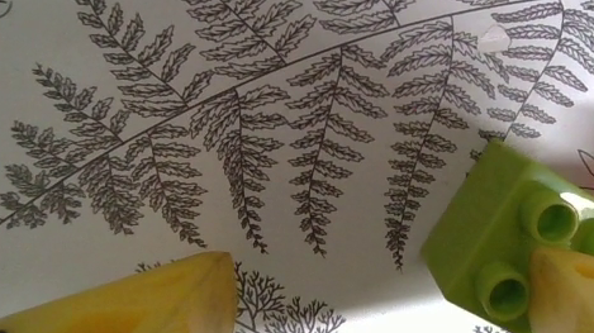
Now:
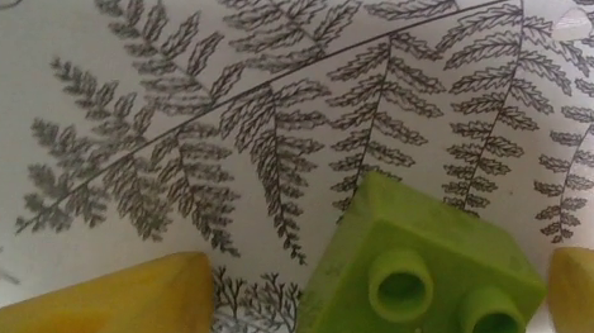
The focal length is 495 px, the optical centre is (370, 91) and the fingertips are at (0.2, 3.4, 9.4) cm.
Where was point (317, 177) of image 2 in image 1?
[277, 172]
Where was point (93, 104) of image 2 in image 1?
[72, 107]
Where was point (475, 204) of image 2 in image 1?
[416, 194]
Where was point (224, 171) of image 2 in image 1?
[193, 168]
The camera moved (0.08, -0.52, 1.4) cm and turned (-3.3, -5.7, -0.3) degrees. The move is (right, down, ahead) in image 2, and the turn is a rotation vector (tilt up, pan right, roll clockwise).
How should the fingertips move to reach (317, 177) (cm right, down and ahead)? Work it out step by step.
Match in image 1: (277, 172)
Lens distortion: small
Corrected for the turn = (277, 172) rotated by (3.3, 5.7, 0.3) degrees = (327, 142)
Parallax in y = 142 - 177 = -35 px
Pixels from centre = 142 - 91 = 51 px
Depth = (focal length * move down - pixels from centre * move ahead) / parallax = (495 * (-0.52) - 51 * 1.4) / (-35) = (-257.4 - 71.4) / (-35) = -328.8 / (-35) = 9.4 cm
Right of the camera = (x - centre x) * depth / focal length = (317 - 370) * 9.4 / 495 = -1.0 cm
Down from the camera = (y - centre y) * depth / focal length = (177 - 91) * 9.4 / 495 = 1.6 cm
From the fingertips = (right, down, depth) - fingertips = (-1.0, 1.6, 9.4) - (0.2, 3.4, 9.4) = (-1.2, -1.8, 0.0) cm
Between the fingers? maybe
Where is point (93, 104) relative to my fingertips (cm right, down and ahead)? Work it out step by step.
Match in image 1: (72, 107)
Lens distortion: small
Corrected for the turn = (72, 107) rotated by (3.3, 5.7, 0.3) degrees = (136, 77)
Parallax in x = 136 - 93 = 43 px
Pixels from centre = 136 - 370 = -234 px
Depth = (focal length * move right - pixels from centre * move ahead) / parallax = (495 * 0.08 - (-234) * 1.4) / 43 = (39.6 - (-327.6)) / 43 = 367.2 / 43 = 8.5 cm
Right of the camera = (x - centre x) * depth / focal length = (93 - 370) * 8.5 / 495 = -4.8 cm
Down from the camera = (y - centre y) * depth / focal length = (104 - 91) * 8.5 / 495 = 0.2 cm
From the fingertips = (right, down, depth) - fingertips = (-4.8, 0.2, 8.5) - (0.2, 3.4, 9.4) = (-5.0, -3.2, -0.9) cm
Between the fingers? no
